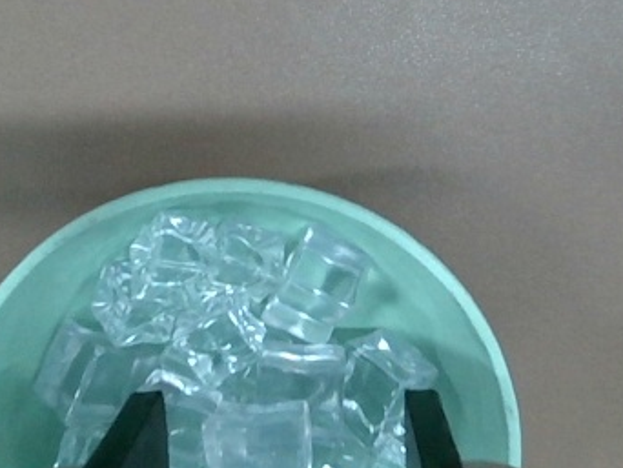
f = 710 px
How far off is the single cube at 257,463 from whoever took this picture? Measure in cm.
20.1
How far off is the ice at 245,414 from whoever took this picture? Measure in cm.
20.0
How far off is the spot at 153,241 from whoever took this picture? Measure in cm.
18.8
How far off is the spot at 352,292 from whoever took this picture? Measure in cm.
19.7
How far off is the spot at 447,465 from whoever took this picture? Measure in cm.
12.7
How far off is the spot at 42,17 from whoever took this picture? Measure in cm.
20.1
